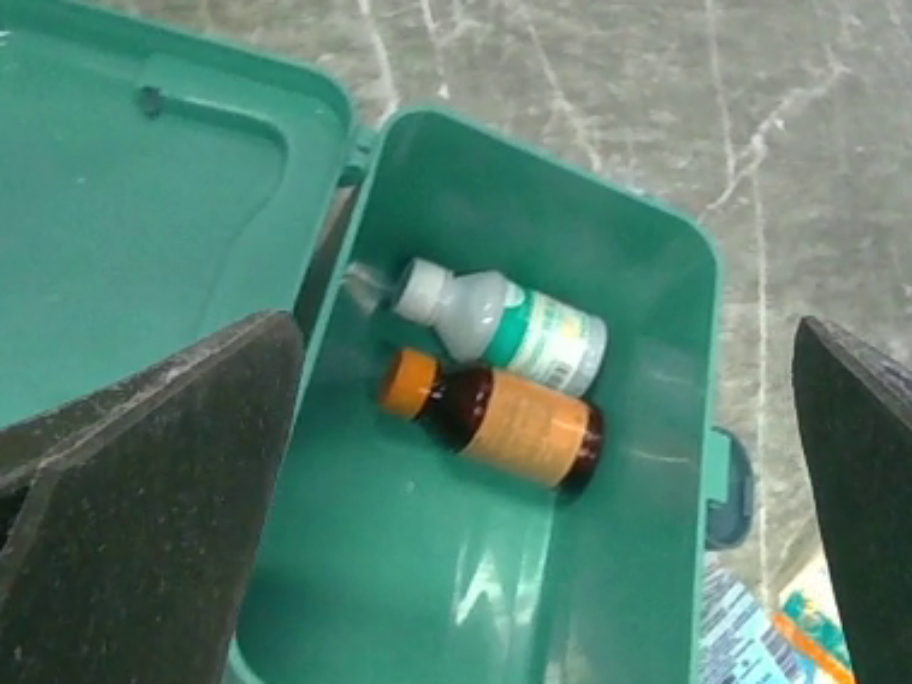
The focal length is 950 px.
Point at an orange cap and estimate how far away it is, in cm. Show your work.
Position in the image: (415, 374)
Edges: (393, 413), (422, 355)
Size in pixels = √((422 − 393)² + (413 − 355)²) = 65 px
Real size ≈ 2.8 cm
Distance = focal length × real size ÷ size in pixels = 950 × 2.8 ÷ 65 = 40.9 cm
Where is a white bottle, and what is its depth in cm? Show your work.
Position in the image: (530, 335)
Edges: (397, 292), (602, 354)
Size in pixels = √((602 − 397)² + (354 − 292)²) = 214 px
Real size ≈ 10.1 cm
Distance = focal length × real size ÷ size in pixels = 950 × 10.1 ÷ 214 = 44.8 cm
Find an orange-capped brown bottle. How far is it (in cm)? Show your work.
Position in the image: (511, 422)
Edges: (385, 377), (598, 454)
Size in pixels = √((598 − 385)² + (454 − 377)²) = 226 px
Real size ≈ 10.2 cm
Distance = focal length × real size ÷ size in pixels = 950 × 10.2 ÷ 226 = 42.9 cm
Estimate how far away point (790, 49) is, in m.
0.725
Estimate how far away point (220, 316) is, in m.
0.313
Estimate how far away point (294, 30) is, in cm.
50.9
